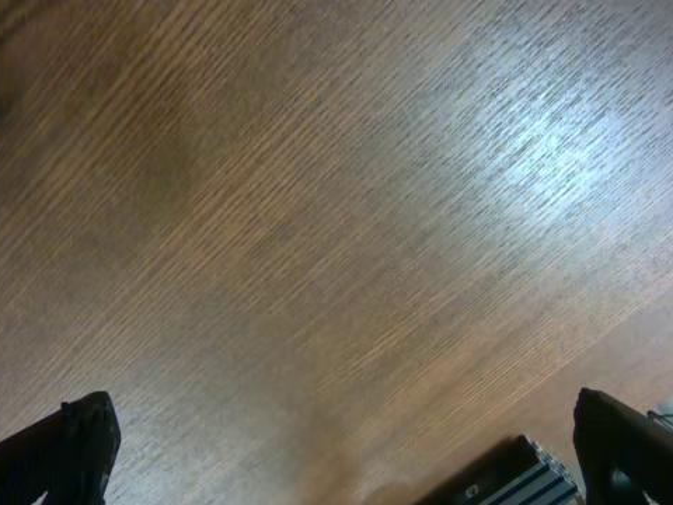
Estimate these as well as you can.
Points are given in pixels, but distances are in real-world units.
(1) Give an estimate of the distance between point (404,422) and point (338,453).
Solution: About 0.045 m
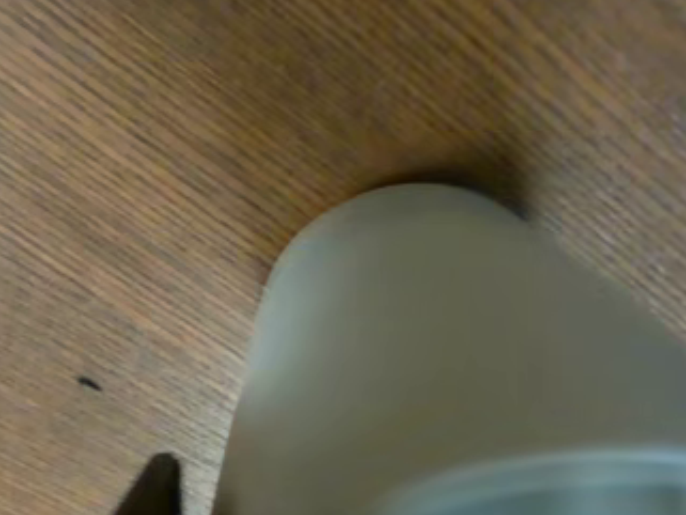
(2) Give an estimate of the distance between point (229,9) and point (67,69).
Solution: About 0.032 m
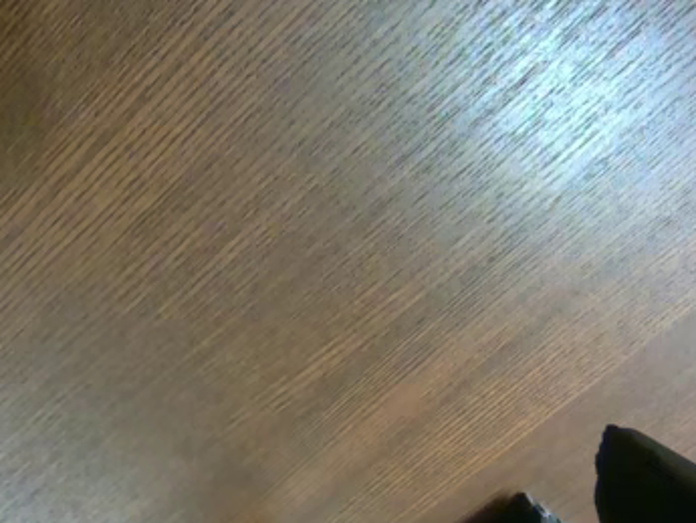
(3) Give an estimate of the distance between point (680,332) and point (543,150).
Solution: About 0.118 m
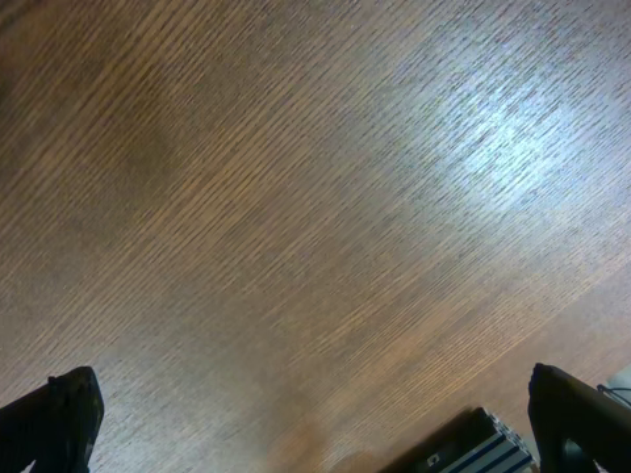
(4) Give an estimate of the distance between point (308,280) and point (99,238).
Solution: About 0.100 m
